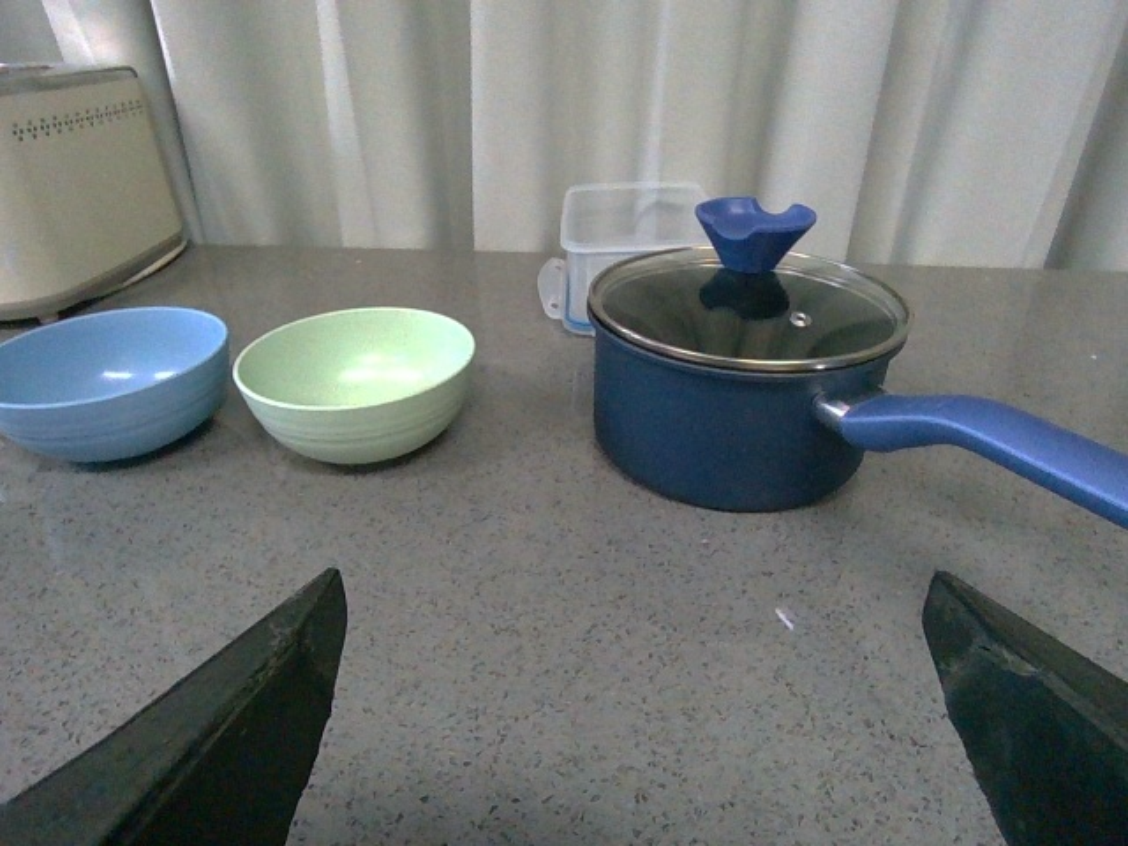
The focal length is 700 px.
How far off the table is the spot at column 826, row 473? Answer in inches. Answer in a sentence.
It's 0.9 inches up.
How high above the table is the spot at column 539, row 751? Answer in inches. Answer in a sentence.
It's 0.0 inches up.
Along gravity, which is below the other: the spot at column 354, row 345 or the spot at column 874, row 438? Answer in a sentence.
The spot at column 354, row 345 is lower.
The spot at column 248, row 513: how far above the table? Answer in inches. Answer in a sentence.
It's 0.0 inches up.
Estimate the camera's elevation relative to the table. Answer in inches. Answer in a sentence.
It's 8.7 inches up.
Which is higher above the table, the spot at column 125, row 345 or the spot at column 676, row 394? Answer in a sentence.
It's the spot at column 676, row 394.
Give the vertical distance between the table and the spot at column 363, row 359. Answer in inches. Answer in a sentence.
It's 1.1 inches up.
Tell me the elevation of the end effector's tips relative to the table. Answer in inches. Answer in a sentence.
The tips are 5.9 inches up.
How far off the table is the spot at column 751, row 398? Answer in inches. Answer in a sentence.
It's 2.8 inches up.
